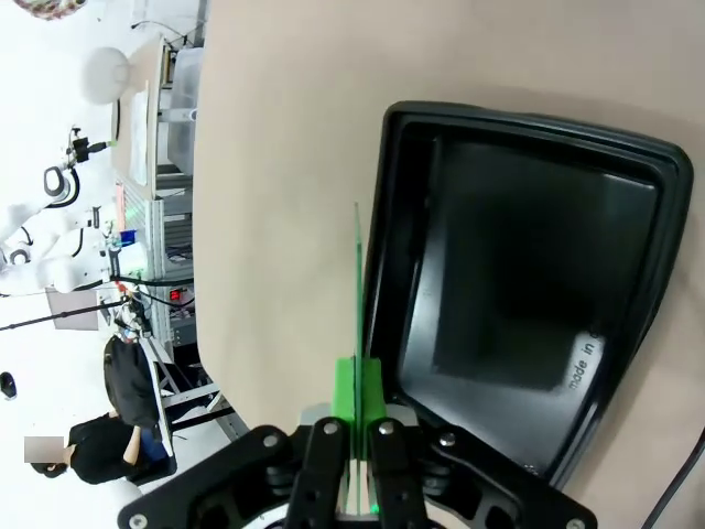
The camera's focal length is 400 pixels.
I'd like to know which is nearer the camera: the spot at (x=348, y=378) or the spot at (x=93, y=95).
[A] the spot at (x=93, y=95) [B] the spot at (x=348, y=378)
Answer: B
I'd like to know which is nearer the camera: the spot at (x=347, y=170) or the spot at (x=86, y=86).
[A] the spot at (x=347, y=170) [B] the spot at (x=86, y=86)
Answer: A
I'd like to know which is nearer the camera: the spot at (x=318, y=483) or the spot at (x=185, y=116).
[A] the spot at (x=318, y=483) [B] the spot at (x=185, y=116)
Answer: A
